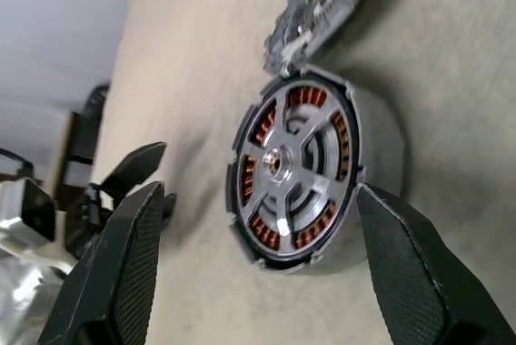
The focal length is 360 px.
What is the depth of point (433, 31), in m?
0.130
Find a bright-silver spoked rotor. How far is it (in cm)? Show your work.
Pixel: (294, 171)
Endpoints: (291, 258), (299, 79)
Size in the image = sqrt((299 - 291)^2 + (258 - 79)^2) = 179 px
Physical size: about 7.4 cm
Depth = focal length * physical size / size in the image = 360 * 7.4 / 179 = 14.9 cm
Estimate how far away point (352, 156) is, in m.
0.120
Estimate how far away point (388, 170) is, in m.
0.122
